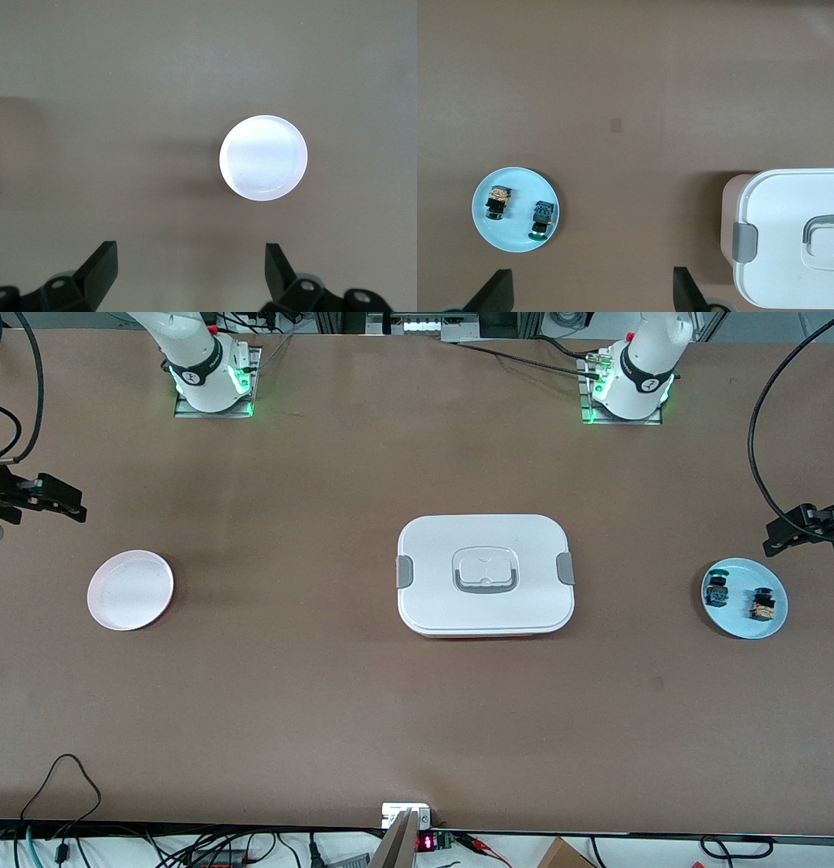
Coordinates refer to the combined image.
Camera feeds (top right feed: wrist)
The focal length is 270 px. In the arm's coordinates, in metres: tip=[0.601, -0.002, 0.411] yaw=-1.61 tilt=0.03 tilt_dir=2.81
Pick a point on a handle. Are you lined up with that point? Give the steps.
Handle: at (807, 229)
Where the gripper would land: (609, 177)
Error right in the picture ~ 0.323 m
Error up in the picture ~ -0.069 m
Picture right, in the arm's axes = (cos(yaw), sin(yaw)) = (cos(-1.61), sin(-1.61)) = (-0.039, -0.999)
Picture up, in the arm's axes = (-sin(yaw), cos(yaw)) = (0.999, -0.039)
Move = error right * picture right + error up * picture up = 0.323 * (-0.039, -0.999) + (-0.069) * (0.999, -0.039) = (-0.082, -0.320) m
New position = tip + move = (0.601, -0.002) + (-0.082, -0.320) = (0.519, -0.322) m
Length of the move = sqrt((-0.082)**2 + (-0.320)**2) = 0.330 m
Lined up (within 0.02 m)? 0.330 >= 0.02, so no
